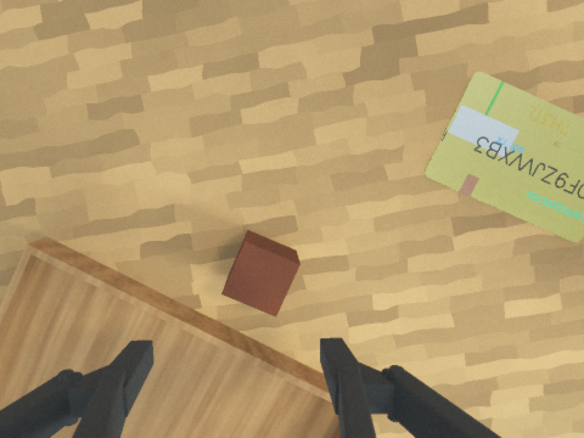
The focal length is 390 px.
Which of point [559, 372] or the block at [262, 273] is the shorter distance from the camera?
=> the block at [262, 273]
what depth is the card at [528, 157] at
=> around 20.1 centimetres
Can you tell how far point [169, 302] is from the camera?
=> around 19.7 centimetres
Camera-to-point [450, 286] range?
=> around 21.0 centimetres
